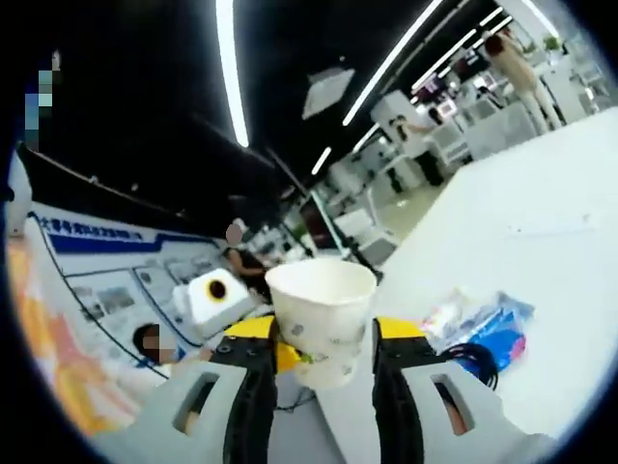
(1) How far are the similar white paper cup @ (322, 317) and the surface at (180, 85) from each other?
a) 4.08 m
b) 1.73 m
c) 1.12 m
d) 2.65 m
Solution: d)
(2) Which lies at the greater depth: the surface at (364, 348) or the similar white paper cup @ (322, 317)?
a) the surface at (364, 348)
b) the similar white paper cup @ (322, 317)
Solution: a)
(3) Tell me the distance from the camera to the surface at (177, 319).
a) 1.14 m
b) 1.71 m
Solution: b)
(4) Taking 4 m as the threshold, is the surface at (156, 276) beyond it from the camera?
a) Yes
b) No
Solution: b)
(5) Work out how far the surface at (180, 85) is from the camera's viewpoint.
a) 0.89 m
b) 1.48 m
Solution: b)
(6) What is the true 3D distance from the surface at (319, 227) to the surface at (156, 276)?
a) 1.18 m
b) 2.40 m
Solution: b)
